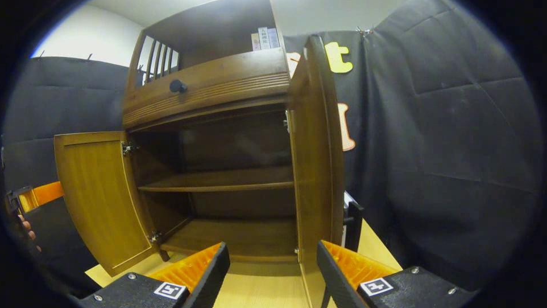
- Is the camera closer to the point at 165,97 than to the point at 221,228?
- Yes.
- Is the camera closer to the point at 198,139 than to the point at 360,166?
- Yes.
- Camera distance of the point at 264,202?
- 0.825 m.
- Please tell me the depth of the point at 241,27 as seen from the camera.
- 0.649 m.
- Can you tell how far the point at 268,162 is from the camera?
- 0.771 m.
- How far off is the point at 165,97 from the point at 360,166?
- 1.025 m.
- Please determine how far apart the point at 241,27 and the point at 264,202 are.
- 0.964 m.
